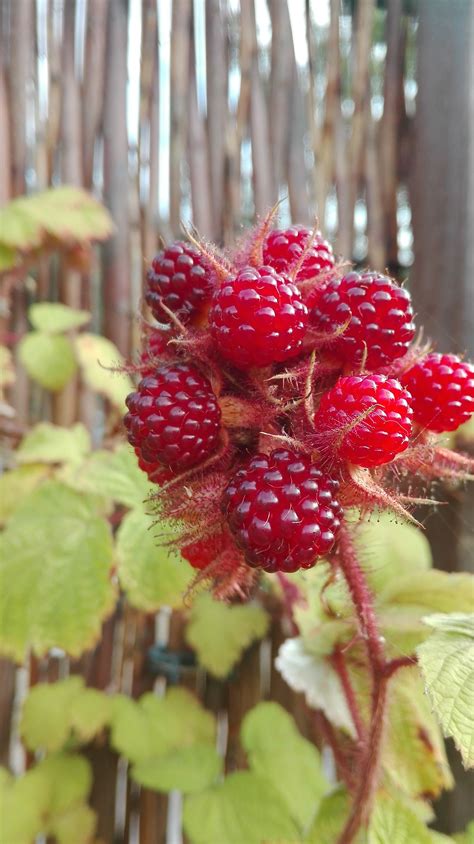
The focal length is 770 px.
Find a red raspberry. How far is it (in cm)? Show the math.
Location: (282, 511)
Endpoints: (263, 454), (301, 567)
Apparent size = sqrt((301 - 263)^2 + (567 - 454)^2) = 119 px
True size: about 1.3 cm
Depth = focal length * true size / apparent size = 770 * 1.3 / 119 = 8.4 cm
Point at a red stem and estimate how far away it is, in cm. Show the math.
Location: (349, 692)
Endpoints: (336, 648), (363, 740)
Apparent size = sqrt((363 - 336)^2 + (740 - 648)^2) = 96 px
True size: about 1.5 cm
Depth = focal length * true size / apparent size = 770 * 1.5 / 96 = 12.0 cm
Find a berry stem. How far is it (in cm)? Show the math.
Location: (361, 599)
Endpoints: (341, 525), (379, 673)
Apparent size = sqrt((379 - 341)^2 + (673 - 525)^2) = 153 px
True size: about 2.0 cm
Depth = focal length * true size / apparent size = 770 * 2.0 / 153 = 10.1 cm
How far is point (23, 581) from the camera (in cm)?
13.9
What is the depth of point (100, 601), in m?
0.136
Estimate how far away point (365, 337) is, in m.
0.090
